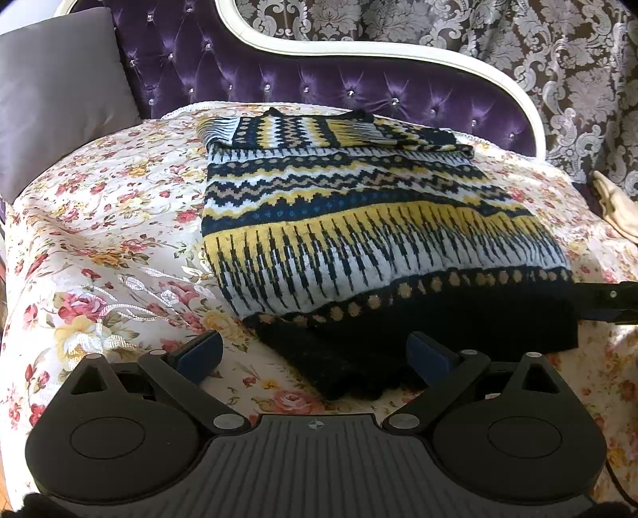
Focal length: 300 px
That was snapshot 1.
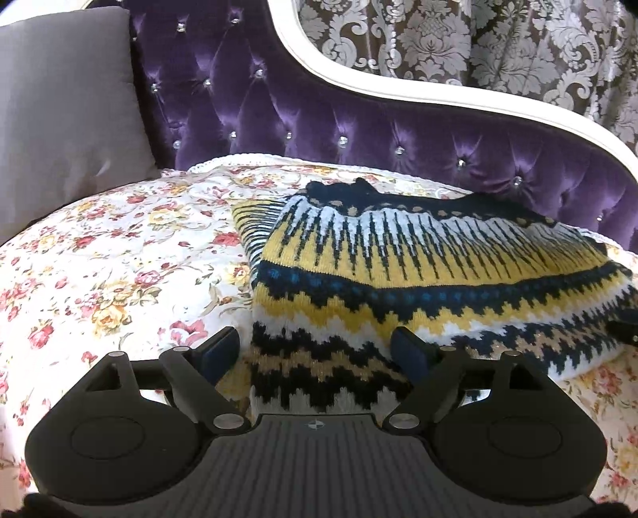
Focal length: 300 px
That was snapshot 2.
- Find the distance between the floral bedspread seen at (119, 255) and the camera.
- about 20.2 centimetres
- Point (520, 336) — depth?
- about 14.7 centimetres
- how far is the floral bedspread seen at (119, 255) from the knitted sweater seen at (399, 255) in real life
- about 21.4 centimetres
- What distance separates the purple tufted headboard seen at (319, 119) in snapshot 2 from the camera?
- about 43.8 centimetres
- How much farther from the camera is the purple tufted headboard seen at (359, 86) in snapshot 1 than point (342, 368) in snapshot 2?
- 42.4 centimetres
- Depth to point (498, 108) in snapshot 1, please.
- about 49.8 centimetres
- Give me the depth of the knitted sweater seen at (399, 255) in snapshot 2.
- about 19.8 centimetres
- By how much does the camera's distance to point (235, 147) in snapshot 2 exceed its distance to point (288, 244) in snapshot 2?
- about 29.3 centimetres
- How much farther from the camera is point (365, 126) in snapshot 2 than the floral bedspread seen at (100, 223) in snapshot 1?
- 19.0 centimetres
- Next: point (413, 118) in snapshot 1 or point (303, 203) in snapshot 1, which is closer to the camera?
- point (303, 203) in snapshot 1
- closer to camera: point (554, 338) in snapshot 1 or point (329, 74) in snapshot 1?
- point (554, 338) in snapshot 1
